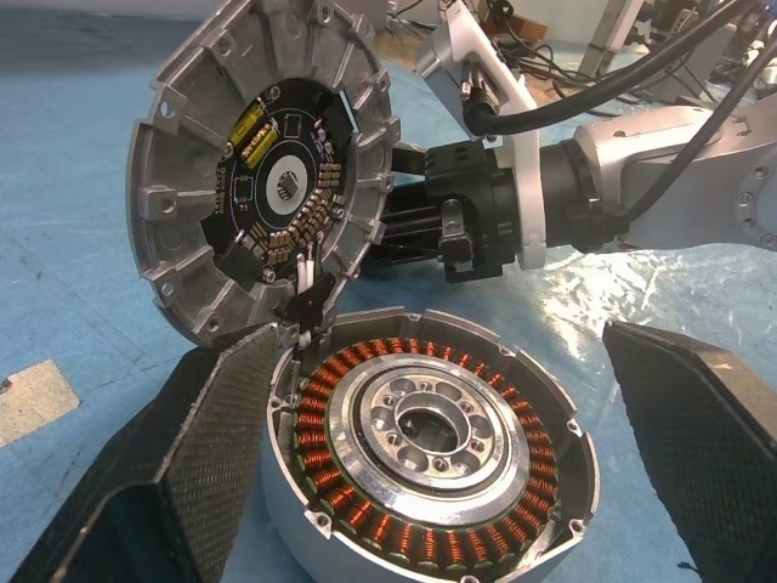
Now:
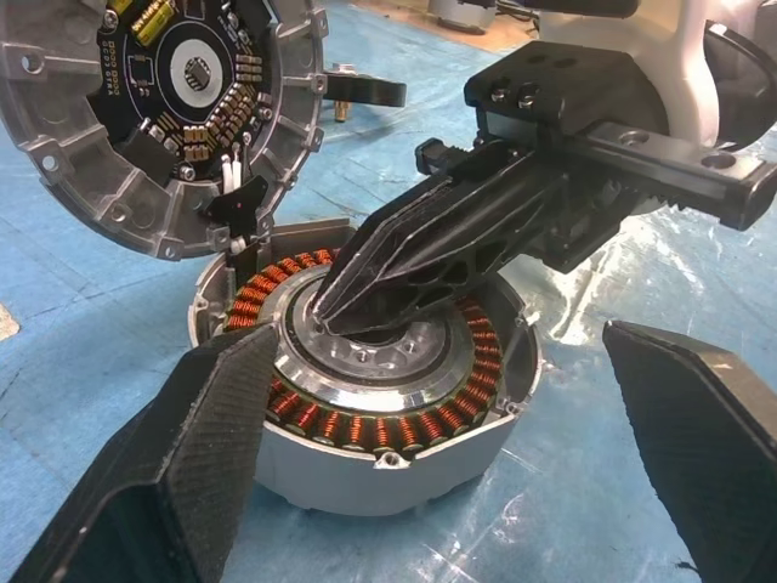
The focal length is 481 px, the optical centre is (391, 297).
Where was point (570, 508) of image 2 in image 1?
out of view
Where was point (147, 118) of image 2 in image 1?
[242, 230]
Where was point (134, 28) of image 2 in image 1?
[243, 154]
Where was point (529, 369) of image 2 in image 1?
[586, 482]
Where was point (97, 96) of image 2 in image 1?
[207, 218]
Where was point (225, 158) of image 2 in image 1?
[300, 256]
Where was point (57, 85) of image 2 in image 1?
[180, 217]
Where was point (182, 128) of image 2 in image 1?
[269, 235]
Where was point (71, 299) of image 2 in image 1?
[127, 371]
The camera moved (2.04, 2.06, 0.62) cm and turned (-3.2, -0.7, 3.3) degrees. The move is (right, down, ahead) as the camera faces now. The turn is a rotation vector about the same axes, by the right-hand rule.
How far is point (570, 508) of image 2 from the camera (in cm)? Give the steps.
Match in image 1: out of view, so can't triangulate
Estimated depth ~ 13.2 cm
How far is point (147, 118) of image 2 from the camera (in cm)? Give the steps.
Match in image 1: (242, 230)
Lens distortion: small
Without the rotation = (242, 230) rotated by (3.2, 0.7, -3.3) degrees = (243, 211)
Shift in x = 243 - 147 = 96 px
Pixels from centre = 243 - 391 = -148 px
Depth = (focal length * move right - pixels from centre * move ahead) / shift = (481 * 2.04 - (-148) * 0.62) / 96 = (981.24 - (-91.76)) / 96 = 1073 / 96 = 11.2 cm
